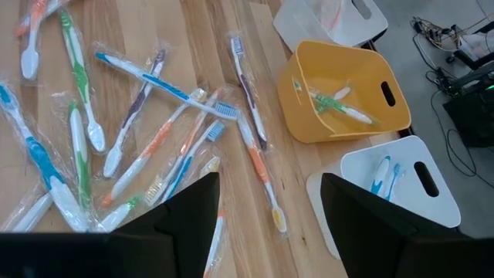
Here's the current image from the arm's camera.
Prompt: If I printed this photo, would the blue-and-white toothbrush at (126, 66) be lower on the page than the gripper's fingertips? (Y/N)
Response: N.

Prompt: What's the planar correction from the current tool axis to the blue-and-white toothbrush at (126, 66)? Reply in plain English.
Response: To line the gripper up with the blue-and-white toothbrush at (126, 66) in its own frame, it should move 15.5 cm to the left and 3.4 cm up.

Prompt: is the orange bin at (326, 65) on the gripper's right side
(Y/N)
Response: Y

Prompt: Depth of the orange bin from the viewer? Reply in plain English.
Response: The orange bin lies at roughly 42.3 cm from the camera.

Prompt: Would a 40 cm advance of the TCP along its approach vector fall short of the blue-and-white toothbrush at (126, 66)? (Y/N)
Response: N

